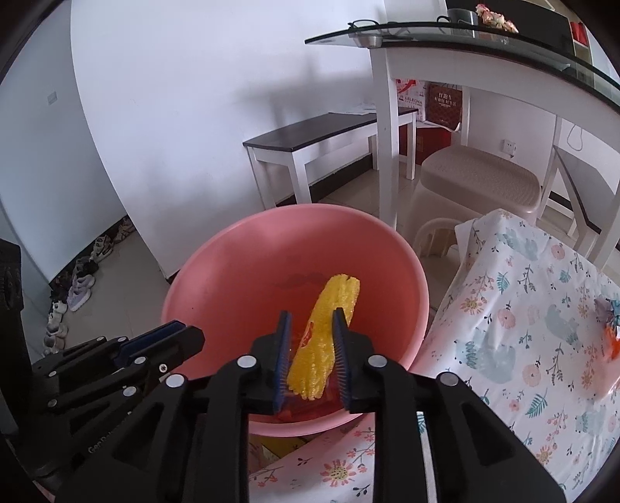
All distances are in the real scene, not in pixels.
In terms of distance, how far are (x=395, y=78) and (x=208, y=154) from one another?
68.6 centimetres

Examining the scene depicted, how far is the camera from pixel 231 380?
0.066 meters

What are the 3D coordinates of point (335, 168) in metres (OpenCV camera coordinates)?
(0.139, -0.504, 1.321)

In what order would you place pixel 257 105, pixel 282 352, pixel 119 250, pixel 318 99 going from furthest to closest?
pixel 119 250
pixel 318 99
pixel 257 105
pixel 282 352

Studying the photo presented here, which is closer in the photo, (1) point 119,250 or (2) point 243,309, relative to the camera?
(2) point 243,309

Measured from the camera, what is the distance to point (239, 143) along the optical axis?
0.844m

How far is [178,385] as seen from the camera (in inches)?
2.41

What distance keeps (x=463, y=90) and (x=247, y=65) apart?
3.847 ft

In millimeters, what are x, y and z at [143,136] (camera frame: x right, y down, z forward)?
(-559, -395, 575)

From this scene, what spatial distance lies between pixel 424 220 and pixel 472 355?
1.237 feet

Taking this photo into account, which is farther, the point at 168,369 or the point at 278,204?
the point at 278,204

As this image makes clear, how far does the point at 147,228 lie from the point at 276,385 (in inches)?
35.30

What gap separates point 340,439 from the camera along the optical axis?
0.402 ft

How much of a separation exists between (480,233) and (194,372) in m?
0.380

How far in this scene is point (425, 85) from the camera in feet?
3.568

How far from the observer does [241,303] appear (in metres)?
0.287

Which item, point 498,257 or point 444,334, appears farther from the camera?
point 498,257

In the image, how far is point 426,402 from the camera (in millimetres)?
62

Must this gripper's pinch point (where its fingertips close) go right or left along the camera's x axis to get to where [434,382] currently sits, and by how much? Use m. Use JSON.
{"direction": "right", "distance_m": 0.042}

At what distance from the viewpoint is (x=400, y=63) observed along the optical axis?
356 mm

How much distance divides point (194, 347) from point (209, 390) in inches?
3.17

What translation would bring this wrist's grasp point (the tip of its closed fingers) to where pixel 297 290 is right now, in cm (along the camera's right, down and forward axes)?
(-2.0, 1.3, 20.3)

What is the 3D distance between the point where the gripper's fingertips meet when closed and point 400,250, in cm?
10.7

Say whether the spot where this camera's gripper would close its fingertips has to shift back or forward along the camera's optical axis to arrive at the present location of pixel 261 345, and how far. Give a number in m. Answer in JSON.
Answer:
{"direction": "back", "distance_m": 0.038}

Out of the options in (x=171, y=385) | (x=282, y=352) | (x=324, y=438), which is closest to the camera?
(x=171, y=385)

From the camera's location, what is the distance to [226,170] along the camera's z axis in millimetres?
862

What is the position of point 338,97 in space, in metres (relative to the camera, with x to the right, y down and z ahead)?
(0.145, -0.843, 1.072)
